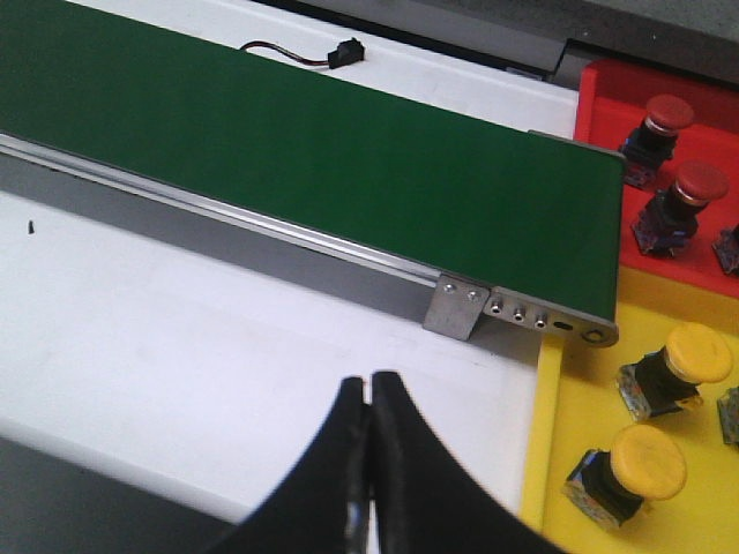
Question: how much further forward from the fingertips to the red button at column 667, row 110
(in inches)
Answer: 14.7 in.

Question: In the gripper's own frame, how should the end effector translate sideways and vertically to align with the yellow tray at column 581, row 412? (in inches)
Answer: 5.5 in right and 6.2 in down.

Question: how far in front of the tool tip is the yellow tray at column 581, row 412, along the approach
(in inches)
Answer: 8.9 in.

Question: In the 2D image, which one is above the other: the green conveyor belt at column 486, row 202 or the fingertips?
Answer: The green conveyor belt at column 486, row 202.

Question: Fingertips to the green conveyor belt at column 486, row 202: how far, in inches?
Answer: 11.7 in.

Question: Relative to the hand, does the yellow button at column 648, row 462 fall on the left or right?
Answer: Right.

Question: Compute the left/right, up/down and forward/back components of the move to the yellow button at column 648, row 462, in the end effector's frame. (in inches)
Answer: 5.5 in right, 5.0 in down and 5.5 in forward.

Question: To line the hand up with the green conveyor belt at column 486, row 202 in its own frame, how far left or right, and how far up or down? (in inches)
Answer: 3.1 in right and 1.1 in down.

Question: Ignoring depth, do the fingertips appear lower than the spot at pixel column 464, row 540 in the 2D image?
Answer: No.

